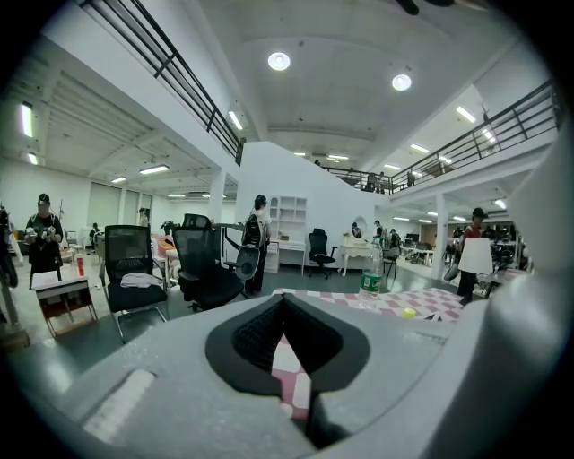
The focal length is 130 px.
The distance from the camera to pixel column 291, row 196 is 344 cm.
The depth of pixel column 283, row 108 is 442 cm.
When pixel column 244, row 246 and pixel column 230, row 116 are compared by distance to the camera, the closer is pixel column 244, row 246.
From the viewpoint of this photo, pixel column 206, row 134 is 209 cm away.
